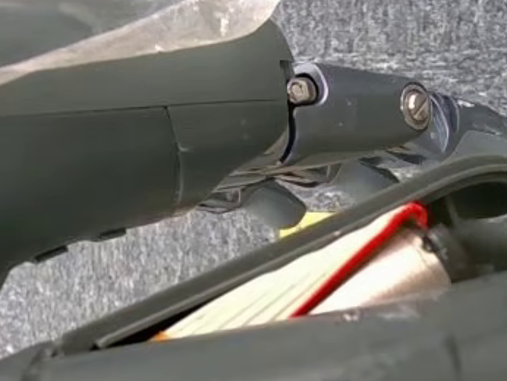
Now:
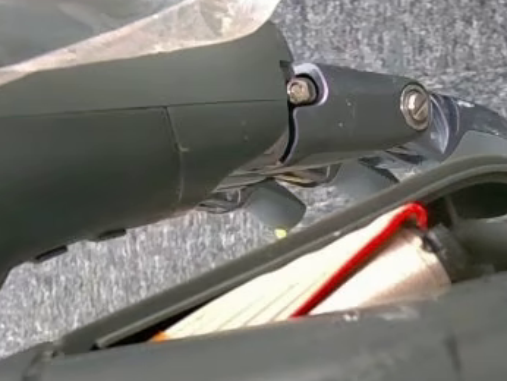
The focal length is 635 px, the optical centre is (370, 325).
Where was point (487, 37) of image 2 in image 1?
[492, 15]
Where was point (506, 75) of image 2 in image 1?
out of view
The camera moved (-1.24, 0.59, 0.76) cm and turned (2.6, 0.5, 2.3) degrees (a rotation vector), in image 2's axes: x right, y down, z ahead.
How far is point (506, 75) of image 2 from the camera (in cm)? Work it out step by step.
In image 1: out of view, so can't triangulate
Depth ≈ 58.9 cm
